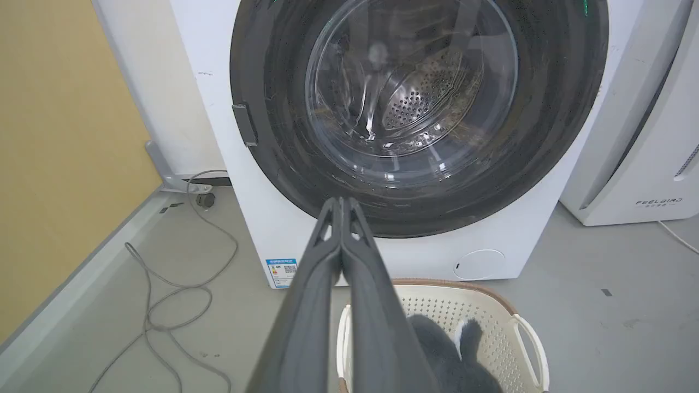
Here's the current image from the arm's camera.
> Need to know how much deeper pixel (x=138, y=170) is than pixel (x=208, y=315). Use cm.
27.1 cm.
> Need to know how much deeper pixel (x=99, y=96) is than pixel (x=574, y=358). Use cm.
26.6 cm.
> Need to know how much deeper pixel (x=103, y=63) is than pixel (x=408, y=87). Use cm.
35.4 cm.
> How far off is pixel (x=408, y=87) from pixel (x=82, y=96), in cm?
90.0 cm.
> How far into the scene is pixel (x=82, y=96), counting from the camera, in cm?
72.2 cm.
